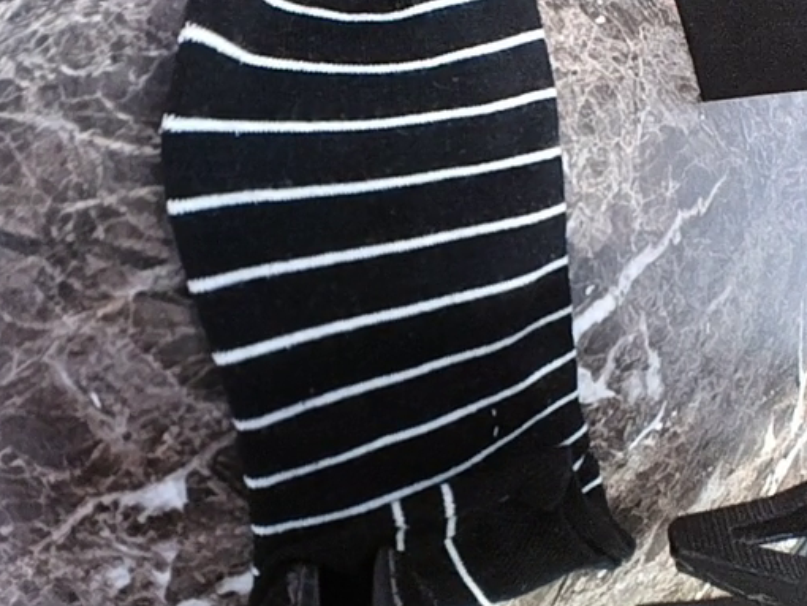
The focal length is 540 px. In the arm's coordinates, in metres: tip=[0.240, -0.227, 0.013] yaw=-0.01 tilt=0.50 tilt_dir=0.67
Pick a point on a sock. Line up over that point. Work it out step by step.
Sock: at (366, 185)
Spot straight below the gripper: (340, 564)
Offset right in the image ≈ 0.006 m
Offset up in the image ≈ 0.068 m
Image right, in the arm's axes = (cos(yaw), sin(yaw)) = (cos(-0.01), sin(-0.01)) = (1.000, -0.010)
Image up, in the arm's axes = (-sin(yaw), cos(yaw)) = (0.010, 1.000)
Move = offset right × image right + offset up × image up = 0.006 × (1.000, -0.010) + 0.068 × (0.010, 1.000) = (0.007, 0.068) m
New position = tip + move = (0.240, -0.227) + (0.007, 0.068) = (0.247, -0.159) m
Distance to move = √(0.007² + 0.068²) = 0.068 m
Already lined up (within 0.02 m)? 0.068 ≥ 0.02, so no
